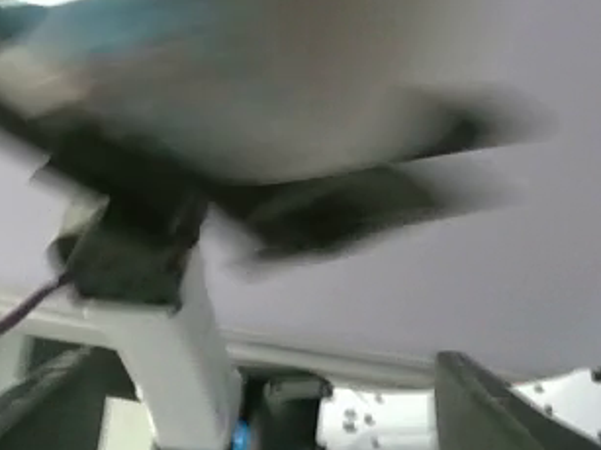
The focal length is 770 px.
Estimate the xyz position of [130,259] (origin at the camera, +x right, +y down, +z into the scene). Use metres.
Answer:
(-0.081, 0.016, 0.364)

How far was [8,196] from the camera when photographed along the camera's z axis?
2.654ft

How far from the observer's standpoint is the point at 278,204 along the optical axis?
0.24m

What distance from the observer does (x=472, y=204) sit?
754mm

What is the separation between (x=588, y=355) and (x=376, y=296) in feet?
0.81

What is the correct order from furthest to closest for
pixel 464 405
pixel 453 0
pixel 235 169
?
pixel 453 0, pixel 235 169, pixel 464 405

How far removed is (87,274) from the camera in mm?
377

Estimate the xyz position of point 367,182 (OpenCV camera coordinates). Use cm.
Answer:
(1.8, -1.1, 21.0)

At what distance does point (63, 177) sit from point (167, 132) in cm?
13.9

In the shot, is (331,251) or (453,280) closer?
(331,251)

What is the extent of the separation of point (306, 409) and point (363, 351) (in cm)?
33.8

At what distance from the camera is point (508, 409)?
0.11 m

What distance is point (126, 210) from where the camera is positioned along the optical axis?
0.35 m

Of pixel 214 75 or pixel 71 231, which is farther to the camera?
pixel 71 231

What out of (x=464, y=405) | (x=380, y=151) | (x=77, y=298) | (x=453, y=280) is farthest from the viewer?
(x=453, y=280)

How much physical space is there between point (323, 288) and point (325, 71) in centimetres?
63.8

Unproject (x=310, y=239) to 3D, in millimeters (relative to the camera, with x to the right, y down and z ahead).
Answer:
(3, 5, 244)

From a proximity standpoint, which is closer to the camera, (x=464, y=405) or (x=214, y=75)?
(x=464, y=405)

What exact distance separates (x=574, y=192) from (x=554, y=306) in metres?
0.14

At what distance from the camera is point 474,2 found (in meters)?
0.65

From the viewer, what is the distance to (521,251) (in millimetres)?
779

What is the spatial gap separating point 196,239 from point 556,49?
40.4 centimetres

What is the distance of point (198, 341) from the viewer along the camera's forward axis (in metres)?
0.45
